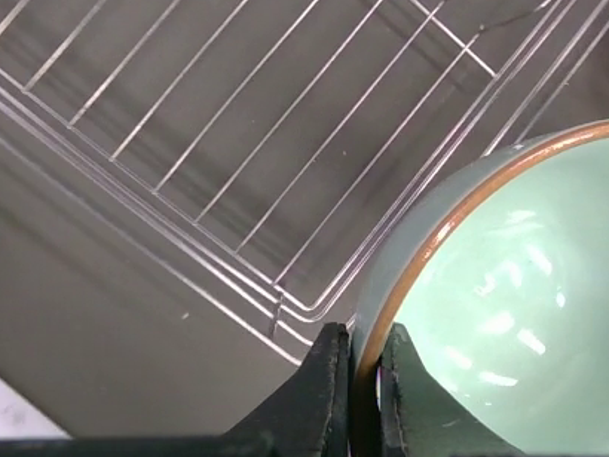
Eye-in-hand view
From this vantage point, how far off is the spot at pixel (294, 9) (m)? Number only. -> 0.383
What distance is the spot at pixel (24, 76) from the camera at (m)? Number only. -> 0.371
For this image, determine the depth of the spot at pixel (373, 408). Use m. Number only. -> 0.112
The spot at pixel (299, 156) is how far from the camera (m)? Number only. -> 0.384
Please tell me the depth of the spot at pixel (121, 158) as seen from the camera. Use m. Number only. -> 0.375
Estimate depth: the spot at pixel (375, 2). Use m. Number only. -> 0.387
